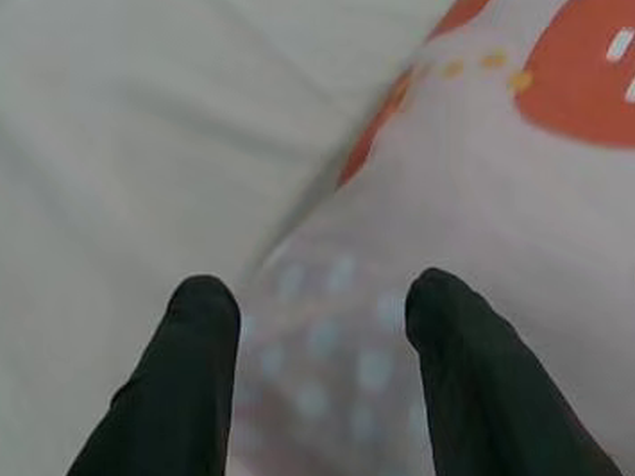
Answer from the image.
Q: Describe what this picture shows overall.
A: Two dark gripper fingers reach in from the bottom edge over soft, slightly blurry fabric. Plain pale cloth lies on the left, and a pale printed fabric with orange shapes, yellow dots and light spots lies on the right.
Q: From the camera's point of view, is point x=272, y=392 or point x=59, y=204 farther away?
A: Point x=59, y=204 is more distant.
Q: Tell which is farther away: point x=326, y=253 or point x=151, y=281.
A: Point x=151, y=281 is the farther one.
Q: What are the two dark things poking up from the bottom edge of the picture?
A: Gripper fingers
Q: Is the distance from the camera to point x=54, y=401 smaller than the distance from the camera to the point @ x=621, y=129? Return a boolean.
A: False
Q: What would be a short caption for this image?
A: Gripper above patterned fabric
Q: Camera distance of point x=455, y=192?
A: Roughly 25.1 centimeters.
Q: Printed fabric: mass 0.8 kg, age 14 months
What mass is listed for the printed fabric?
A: 0.8 kg
